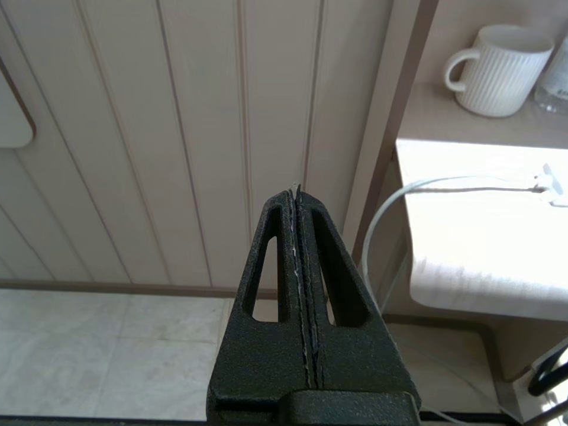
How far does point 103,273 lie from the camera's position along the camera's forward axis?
1059mm

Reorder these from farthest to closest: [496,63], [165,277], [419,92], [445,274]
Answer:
[165,277], [419,92], [496,63], [445,274]

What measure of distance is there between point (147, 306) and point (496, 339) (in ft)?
3.25

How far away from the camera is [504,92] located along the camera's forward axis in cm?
52.8

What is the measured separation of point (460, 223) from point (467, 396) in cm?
79.4

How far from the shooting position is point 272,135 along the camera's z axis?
72.7cm

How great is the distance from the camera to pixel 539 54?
494 millimetres

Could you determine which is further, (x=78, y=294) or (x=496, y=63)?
(x=78, y=294)

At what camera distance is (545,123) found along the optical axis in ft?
1.81

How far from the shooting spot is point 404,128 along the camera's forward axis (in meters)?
0.53

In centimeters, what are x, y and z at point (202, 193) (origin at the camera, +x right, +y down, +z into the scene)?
(-18.0, -4.1, 83.7)

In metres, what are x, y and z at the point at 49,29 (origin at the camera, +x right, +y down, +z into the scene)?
(-0.369, -0.289, 0.583)

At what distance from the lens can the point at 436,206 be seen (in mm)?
440

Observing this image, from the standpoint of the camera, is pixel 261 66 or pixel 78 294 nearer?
pixel 261 66

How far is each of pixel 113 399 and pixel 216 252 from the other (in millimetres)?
442

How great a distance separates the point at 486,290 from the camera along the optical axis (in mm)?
397

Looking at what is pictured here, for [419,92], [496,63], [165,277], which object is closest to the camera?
[496,63]

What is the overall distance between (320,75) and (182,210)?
436 millimetres

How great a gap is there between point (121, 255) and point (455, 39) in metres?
0.88

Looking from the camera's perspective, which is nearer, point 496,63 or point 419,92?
point 496,63

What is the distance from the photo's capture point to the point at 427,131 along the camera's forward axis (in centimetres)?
53.1

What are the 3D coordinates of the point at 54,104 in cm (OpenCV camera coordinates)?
(-42.0, -19.8, 67.7)

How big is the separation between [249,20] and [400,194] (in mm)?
348
